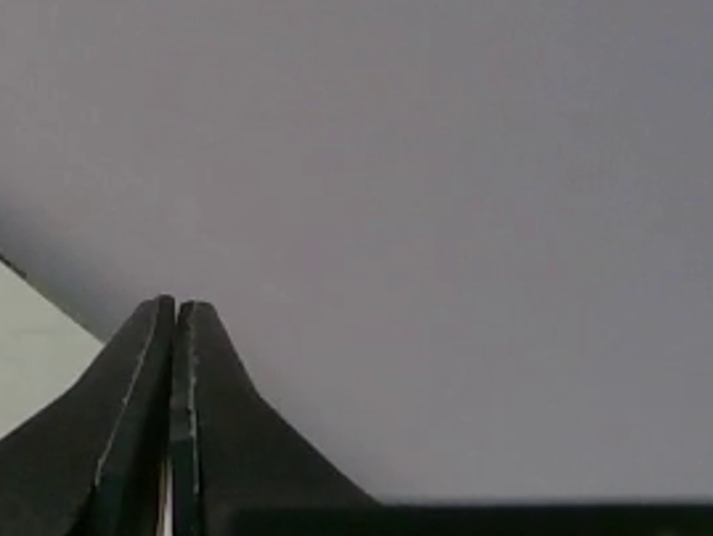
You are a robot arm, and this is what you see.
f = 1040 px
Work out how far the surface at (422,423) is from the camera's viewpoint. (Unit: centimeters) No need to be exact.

Estimated at 36 cm.

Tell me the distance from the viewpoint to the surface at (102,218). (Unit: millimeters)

The depth is 402 mm.

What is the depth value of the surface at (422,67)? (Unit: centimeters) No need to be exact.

I'd estimate 28 cm.

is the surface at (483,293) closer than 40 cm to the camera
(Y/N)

Y

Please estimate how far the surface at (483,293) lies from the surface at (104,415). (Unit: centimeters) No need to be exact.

Roughly 22 cm.

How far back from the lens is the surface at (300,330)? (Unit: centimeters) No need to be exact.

37 cm or so.

